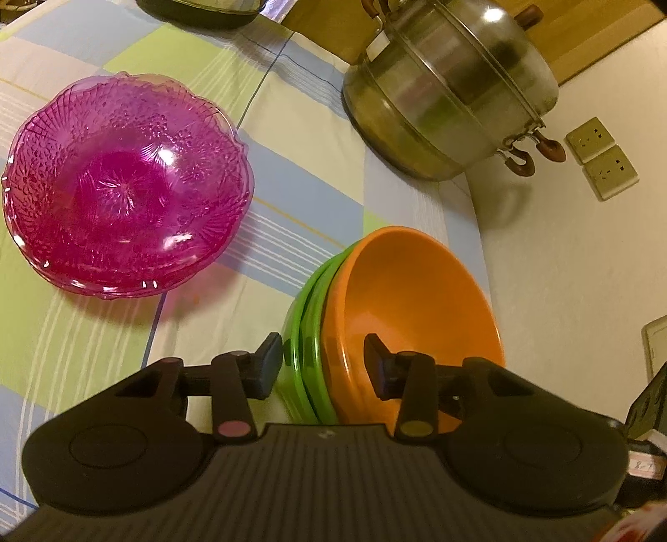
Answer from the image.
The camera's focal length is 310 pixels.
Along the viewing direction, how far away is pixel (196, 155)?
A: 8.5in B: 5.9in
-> A
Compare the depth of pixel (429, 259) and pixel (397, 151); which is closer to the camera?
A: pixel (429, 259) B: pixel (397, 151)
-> A
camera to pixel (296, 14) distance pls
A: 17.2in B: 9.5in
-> A
